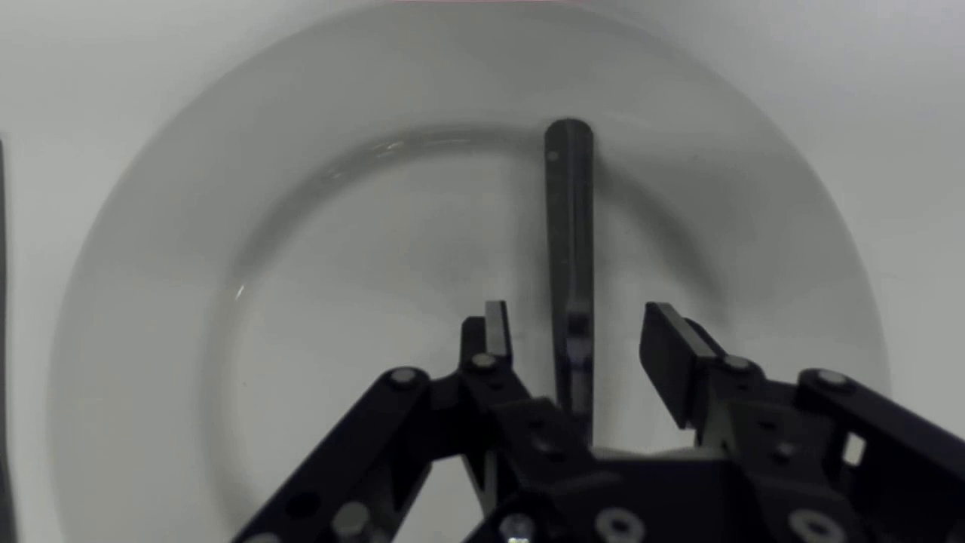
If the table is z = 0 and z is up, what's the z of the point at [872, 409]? Approximately 7.8 centimetres.
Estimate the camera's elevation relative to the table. Approximately 18.6 centimetres.
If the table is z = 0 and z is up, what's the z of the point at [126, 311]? Approximately 1.9 centimetres.
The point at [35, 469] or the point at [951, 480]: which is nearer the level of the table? The point at [35, 469].
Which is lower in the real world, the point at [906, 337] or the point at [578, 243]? The point at [906, 337].
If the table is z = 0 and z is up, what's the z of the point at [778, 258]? Approximately 1.8 centimetres.
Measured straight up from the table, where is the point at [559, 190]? Approximately 2.0 centimetres.
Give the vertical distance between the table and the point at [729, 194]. Approximately 1.9 centimetres.
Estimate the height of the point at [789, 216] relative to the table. Approximately 2.1 centimetres.
